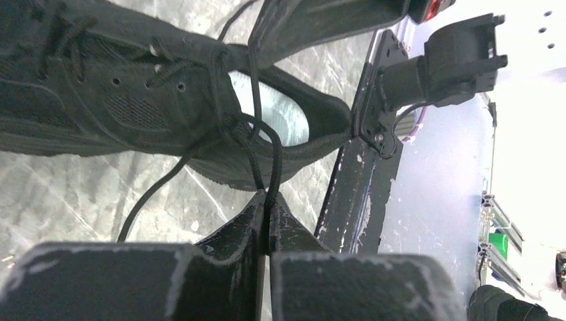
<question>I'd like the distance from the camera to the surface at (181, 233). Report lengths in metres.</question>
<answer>0.23 metres</answer>
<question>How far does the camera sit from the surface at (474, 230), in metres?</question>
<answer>0.64 metres</answer>
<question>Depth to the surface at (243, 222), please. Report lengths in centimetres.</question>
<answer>10 centimetres</answer>
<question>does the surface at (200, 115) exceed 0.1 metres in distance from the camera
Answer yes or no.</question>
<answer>yes</answer>
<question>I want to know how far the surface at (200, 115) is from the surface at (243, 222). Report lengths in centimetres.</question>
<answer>8 centimetres</answer>
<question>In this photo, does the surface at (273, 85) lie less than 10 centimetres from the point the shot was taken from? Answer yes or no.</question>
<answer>no</answer>
